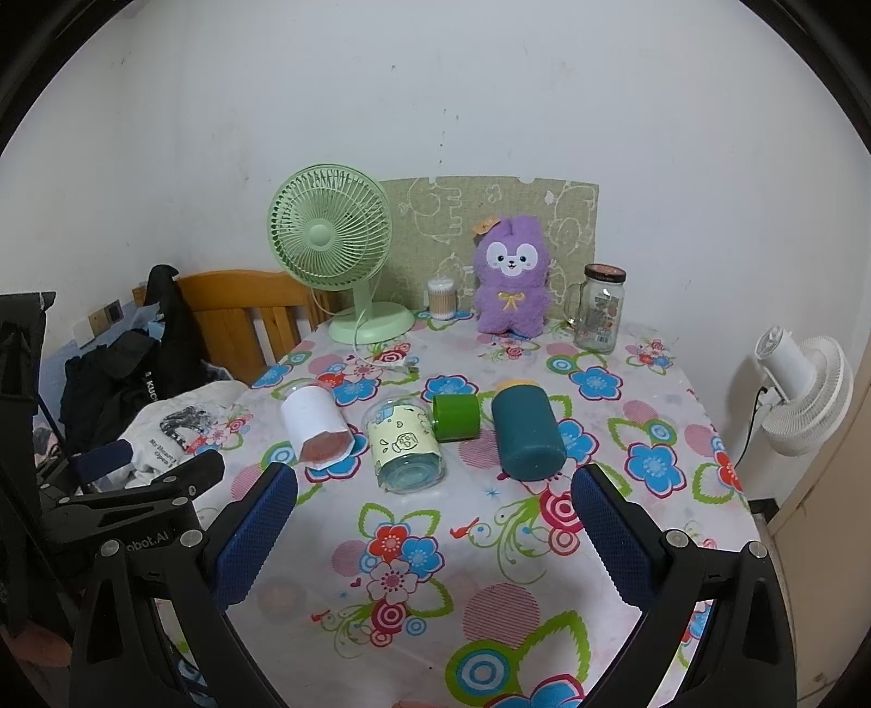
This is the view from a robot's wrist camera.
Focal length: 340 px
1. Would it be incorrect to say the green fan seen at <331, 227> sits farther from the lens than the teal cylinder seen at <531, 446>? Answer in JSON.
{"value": "no"}
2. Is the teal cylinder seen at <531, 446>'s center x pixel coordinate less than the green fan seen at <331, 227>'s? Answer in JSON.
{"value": "no"}
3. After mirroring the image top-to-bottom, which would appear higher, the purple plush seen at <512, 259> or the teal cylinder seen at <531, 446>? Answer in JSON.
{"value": "the teal cylinder"}
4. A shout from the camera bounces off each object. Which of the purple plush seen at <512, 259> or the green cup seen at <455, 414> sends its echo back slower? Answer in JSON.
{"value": "the purple plush"}
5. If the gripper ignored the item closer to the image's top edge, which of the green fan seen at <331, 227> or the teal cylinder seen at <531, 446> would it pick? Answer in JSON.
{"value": "the teal cylinder"}
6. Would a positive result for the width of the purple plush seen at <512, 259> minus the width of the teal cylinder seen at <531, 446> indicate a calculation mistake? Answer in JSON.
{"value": "no"}
